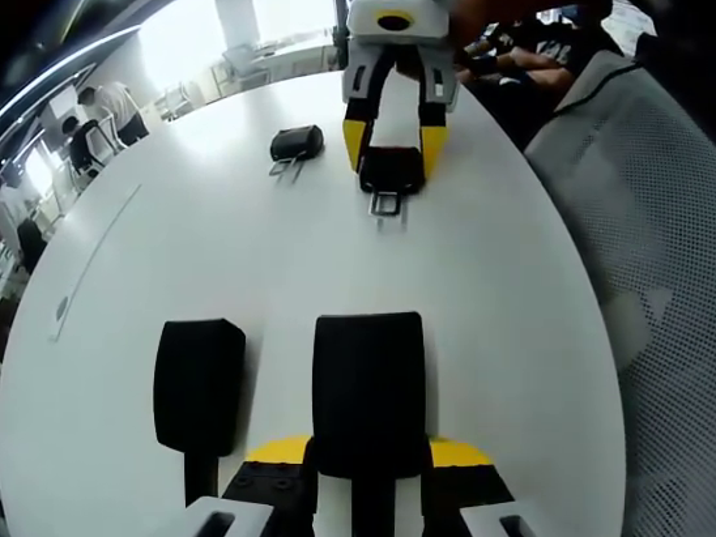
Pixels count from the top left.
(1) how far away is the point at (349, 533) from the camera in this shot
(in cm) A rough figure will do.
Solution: About 9 cm.
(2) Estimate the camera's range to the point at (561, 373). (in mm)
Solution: About 124 mm.
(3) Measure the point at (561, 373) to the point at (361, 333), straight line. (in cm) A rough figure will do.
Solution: About 13 cm.
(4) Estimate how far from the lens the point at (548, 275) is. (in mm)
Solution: About 166 mm.
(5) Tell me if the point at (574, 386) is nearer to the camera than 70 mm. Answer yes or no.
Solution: No.
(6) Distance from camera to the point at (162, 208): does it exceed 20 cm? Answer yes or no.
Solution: Yes.
